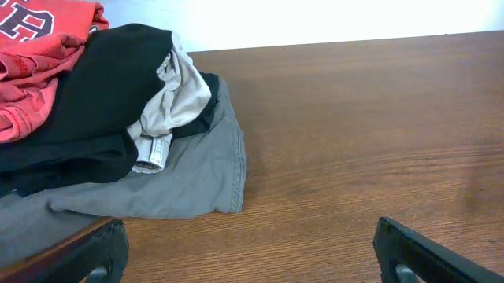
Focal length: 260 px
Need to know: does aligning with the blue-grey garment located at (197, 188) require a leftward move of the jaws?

yes

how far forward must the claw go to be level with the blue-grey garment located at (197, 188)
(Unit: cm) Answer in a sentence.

In the gripper's forward direction, the gap from the tips to the blue-grey garment located at (197, 188) measures 12.9 cm.

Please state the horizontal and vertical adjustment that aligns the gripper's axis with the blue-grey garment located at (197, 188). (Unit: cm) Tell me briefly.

You'd move 5.3 cm to the left and 7.5 cm down.

